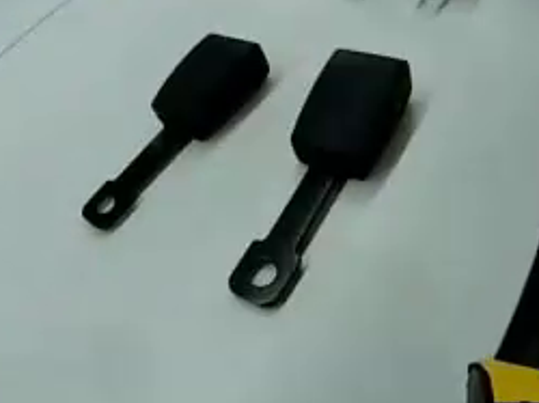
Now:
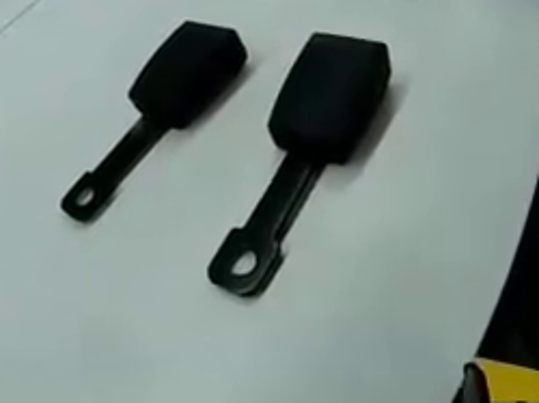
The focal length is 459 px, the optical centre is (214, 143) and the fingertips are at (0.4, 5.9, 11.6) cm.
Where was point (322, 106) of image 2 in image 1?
[344, 122]
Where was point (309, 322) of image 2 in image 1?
[326, 334]
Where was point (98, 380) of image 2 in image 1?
[115, 385]
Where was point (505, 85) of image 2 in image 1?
[523, 102]
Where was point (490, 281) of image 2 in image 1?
[505, 295]
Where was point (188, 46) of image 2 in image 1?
[211, 58]
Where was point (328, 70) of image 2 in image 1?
[351, 85]
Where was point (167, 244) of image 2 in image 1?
[187, 255]
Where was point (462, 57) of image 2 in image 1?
[481, 74]
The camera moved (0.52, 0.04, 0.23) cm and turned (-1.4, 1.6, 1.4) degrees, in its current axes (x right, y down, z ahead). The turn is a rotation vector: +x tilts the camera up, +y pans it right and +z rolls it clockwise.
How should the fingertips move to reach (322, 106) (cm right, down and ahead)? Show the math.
Same point in image 1: (344, 122)
Lens distortion: small
Corrected for the turn = (344, 122) rotated by (1.4, -1.6, -1.4) degrees = (330, 108)
Parallax in x = 330 - 322 = 8 px, too small to triangulate
Depth by eye ≈ 22.9 cm
Right of the camera = (x - centre x) * depth / focal length = (322 - 214) * 22.9 / 459 = 5.4 cm
Down from the camera = (y - centre y) * depth / focal length = (106 - 143) * 22.9 / 459 = -1.8 cm
From the fingertips = (right, down, depth) - fingertips = (5.4, -1.8, 22.9) - (0.4, 5.9, 11.6) = (5.0, -7.7, 11.3) cm
Between the fingers? no
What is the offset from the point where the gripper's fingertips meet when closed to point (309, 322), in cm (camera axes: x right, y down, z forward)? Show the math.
Same point in image 1: (326, 334)
Lens distortion: too large to triangulate
Depth by eye ≈ 18.4 cm
Right of the camera ≈ 4.1 cm
Down from the camera ≈ 7.7 cm
From the fingertips = (right, down, depth) - fingertips = (4.1, 7.7, 18.4) - (0.4, 5.9, 11.6) = (3.7, 1.8, 6.8) cm
Between the fingers? no
